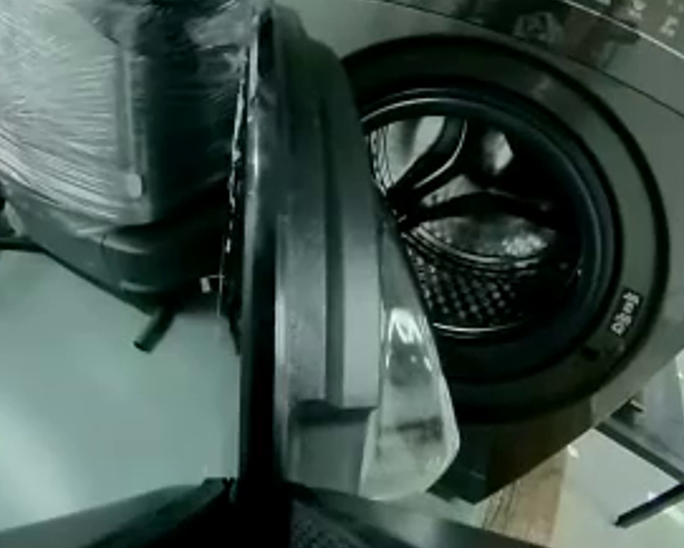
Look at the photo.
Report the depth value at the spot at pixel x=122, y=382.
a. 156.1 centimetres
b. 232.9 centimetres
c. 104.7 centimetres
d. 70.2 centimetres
d
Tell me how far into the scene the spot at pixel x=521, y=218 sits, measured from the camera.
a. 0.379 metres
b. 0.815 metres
b
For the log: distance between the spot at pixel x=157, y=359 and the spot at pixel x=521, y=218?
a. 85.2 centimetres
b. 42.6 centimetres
a
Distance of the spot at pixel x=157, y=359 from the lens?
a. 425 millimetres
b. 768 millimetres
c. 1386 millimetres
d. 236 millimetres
b
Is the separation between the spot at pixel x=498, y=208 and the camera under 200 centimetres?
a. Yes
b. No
a
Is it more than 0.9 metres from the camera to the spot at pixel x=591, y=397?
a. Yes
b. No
b
